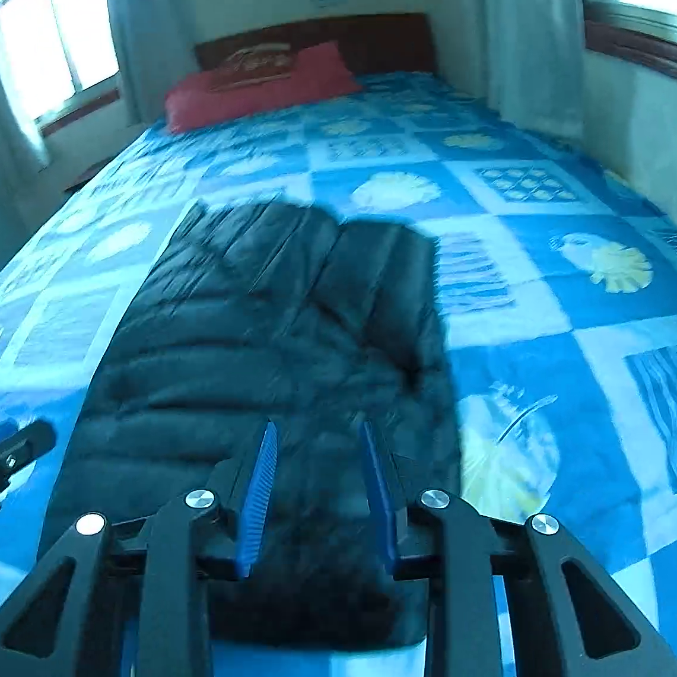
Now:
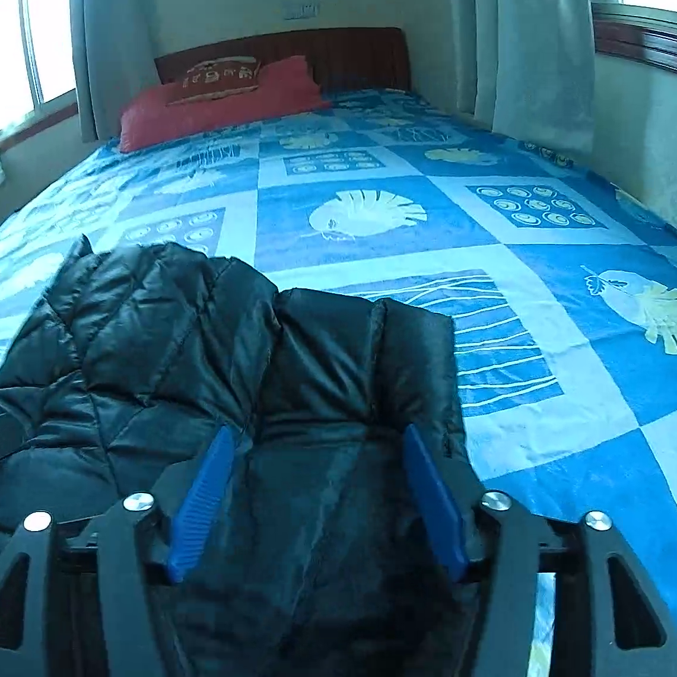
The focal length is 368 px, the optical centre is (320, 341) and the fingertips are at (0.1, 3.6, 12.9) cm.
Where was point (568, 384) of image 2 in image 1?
[521, 302]
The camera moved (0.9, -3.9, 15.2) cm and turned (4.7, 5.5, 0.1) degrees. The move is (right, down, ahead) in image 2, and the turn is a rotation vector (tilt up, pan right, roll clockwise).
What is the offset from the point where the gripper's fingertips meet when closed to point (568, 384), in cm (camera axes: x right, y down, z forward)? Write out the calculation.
Same point in image 1: (521, 302)
Lens distortion: too large to triangulate
Depth ≈ 19.8 cm
Right of the camera ≈ 16.1 cm
Down from the camera ≈ 2.7 cm
From the fingertips = (right, down, depth) − fingertips = (16.1, 2.7, 19.8) − (0.1, 3.6, 12.9) = (16.0, -0.9, 6.9) cm
Between the fingers? no
